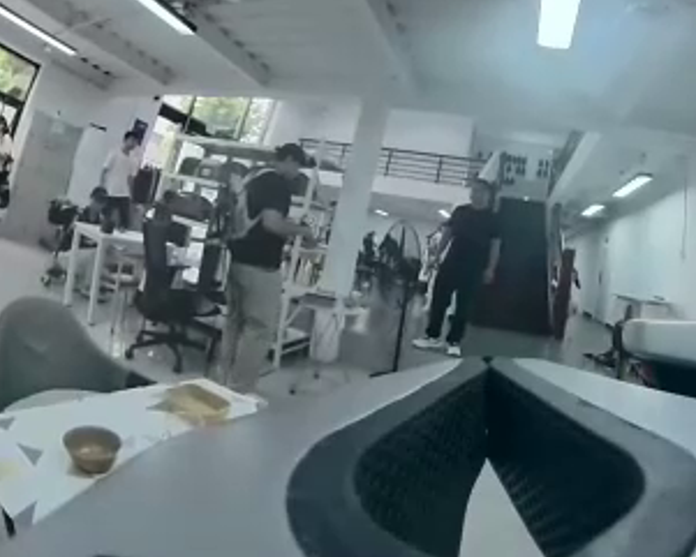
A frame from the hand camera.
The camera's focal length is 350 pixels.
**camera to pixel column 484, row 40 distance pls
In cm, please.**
Looks like 210.0 cm.

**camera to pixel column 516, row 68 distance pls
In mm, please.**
Its depth is about 2311 mm.

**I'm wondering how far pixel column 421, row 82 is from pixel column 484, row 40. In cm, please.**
About 100.5 cm, straight-line.

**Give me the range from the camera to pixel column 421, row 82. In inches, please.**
Depth: 120.1 in.

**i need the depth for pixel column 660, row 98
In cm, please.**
It's 186.6 cm away.

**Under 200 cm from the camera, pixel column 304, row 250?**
nope

